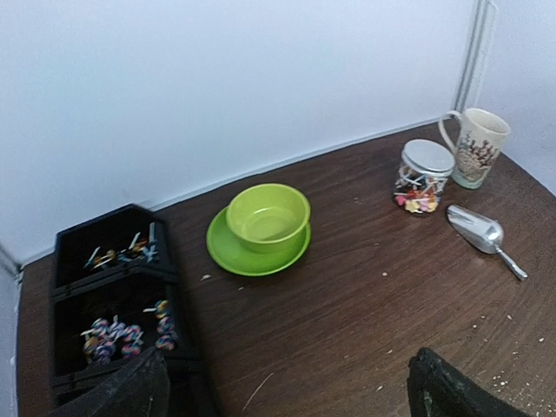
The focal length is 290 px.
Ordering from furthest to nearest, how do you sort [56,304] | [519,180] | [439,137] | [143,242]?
[439,137] → [519,180] → [143,242] → [56,304]

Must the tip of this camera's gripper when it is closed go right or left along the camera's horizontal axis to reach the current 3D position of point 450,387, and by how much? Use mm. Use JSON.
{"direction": "right", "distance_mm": 45}

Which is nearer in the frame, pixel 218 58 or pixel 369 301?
pixel 369 301

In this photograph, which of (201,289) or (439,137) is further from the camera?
(439,137)

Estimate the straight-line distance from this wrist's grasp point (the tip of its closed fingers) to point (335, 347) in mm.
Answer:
260

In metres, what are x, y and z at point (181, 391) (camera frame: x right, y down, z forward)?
(-0.121, 0.202, 0.284)

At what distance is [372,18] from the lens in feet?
1.493

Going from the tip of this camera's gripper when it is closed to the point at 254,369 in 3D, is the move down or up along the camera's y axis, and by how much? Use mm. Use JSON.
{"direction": "down", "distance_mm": 125}

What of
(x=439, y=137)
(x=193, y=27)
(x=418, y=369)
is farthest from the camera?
(x=439, y=137)

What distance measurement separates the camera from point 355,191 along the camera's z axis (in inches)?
20.01

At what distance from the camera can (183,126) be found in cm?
45.2

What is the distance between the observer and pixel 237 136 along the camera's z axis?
1.683 ft

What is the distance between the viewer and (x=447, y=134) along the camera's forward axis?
0.648 metres

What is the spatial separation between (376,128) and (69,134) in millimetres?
633

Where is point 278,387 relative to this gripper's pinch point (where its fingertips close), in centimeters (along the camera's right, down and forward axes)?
(-0.9, 13.9, 20.1)

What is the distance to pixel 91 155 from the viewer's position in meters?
0.404

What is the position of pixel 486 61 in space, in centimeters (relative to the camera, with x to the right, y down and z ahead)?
(54.5, -42.3, 58.3)

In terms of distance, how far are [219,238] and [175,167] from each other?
0.172m

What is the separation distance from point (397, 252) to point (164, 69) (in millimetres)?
447

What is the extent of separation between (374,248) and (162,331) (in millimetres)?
320

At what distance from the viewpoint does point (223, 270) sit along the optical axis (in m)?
0.407

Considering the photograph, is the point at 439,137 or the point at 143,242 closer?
the point at 143,242

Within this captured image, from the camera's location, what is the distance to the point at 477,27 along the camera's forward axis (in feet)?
1.772

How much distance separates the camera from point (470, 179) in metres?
0.488

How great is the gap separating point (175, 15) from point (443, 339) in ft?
1.879

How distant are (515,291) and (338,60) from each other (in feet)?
1.658

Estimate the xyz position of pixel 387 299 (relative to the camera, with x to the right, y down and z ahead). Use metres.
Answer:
(0.137, 0.109, 0.363)
